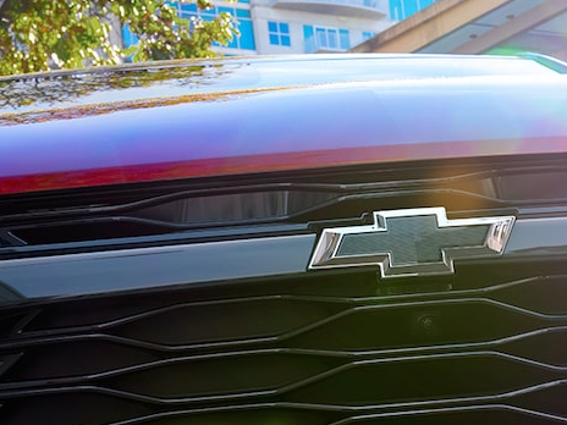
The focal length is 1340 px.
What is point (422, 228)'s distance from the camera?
1.59 meters

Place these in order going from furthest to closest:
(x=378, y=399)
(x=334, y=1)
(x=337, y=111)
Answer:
(x=334, y=1) → (x=337, y=111) → (x=378, y=399)

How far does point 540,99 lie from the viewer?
1890mm

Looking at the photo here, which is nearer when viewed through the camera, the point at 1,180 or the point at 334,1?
the point at 1,180

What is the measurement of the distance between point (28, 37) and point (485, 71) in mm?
8114

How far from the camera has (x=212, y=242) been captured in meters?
1.60

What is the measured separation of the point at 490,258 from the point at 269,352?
0.29 m

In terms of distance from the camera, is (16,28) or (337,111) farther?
(16,28)

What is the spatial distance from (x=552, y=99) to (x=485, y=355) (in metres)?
0.47

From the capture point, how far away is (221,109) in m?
1.97

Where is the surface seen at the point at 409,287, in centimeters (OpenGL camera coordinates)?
(15, -9, -157)

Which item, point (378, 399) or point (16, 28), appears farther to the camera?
point (16, 28)

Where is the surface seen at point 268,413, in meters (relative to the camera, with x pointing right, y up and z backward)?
(-0.02, -0.23, -1.55)

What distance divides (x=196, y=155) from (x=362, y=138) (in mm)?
211

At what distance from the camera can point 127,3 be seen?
10.9m

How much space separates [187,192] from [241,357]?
21 centimetres

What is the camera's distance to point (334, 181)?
163cm

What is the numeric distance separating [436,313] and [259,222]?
0.78ft

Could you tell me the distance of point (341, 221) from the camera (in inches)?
63.1

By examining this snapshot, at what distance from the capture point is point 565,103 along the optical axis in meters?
1.85

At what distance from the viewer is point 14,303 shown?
156cm

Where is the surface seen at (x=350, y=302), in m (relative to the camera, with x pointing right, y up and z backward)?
(0.08, -0.11, -1.58)

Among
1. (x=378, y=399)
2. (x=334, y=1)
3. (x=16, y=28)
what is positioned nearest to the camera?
(x=378, y=399)
